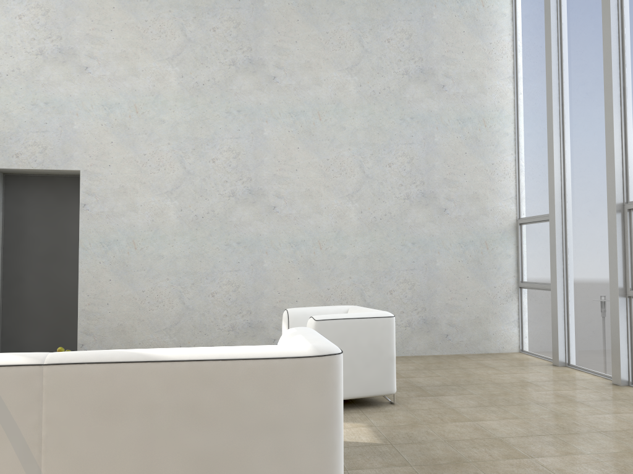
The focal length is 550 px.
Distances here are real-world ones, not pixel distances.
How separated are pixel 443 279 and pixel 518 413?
2.67m

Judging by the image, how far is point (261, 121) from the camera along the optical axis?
625 cm

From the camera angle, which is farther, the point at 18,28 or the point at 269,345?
the point at 18,28

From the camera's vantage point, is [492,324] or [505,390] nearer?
[505,390]

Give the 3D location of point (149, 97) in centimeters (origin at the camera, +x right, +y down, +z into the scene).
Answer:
(-185, -154, 606)

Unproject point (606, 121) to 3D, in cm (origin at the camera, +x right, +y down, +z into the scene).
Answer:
(265, -106, 502)

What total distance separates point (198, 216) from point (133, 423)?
3920mm

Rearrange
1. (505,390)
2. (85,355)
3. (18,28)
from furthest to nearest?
(18,28) → (505,390) → (85,355)

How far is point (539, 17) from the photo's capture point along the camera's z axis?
6.31m

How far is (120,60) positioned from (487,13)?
14.5 ft

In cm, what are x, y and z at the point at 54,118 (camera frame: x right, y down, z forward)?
(-281, -128, 589)

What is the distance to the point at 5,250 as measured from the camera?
19.9 ft

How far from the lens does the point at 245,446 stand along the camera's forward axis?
7.90ft

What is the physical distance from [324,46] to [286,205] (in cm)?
193

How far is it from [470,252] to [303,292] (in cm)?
207

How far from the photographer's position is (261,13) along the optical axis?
6.30 m

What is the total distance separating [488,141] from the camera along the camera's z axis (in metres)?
6.69

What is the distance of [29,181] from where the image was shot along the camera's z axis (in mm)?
6148

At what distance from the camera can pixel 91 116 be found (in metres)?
5.95

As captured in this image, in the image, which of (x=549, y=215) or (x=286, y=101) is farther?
(x=286, y=101)

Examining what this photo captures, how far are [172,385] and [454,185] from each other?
16.3ft

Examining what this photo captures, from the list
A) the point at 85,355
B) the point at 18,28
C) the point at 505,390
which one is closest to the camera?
the point at 85,355

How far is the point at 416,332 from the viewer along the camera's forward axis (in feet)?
21.1
